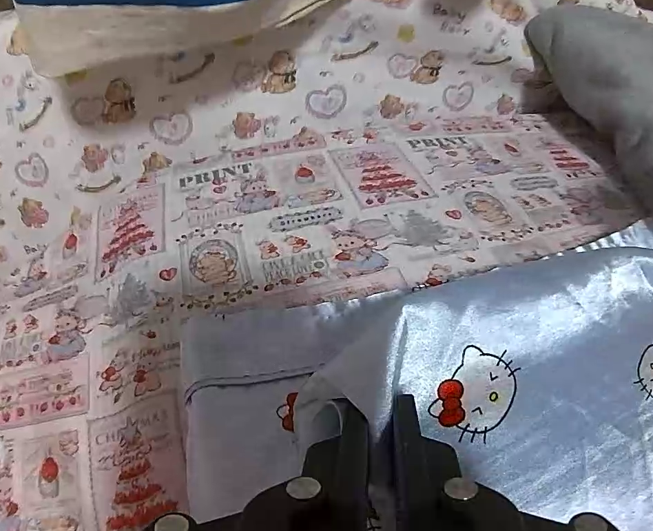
The surface at (144, 193) sits 277 millimeters from the camera.
Between the surface at (523, 114) and the surface at (598, 224), the one more in the foreground is the surface at (598, 224).
A string stretched from the surface at (585, 51) to the surface at (51, 456) would measure 472 millimeters.
When the surface at (24, 184) and the surface at (280, 256) are compared by camera distance, the farther is the surface at (24, 184).
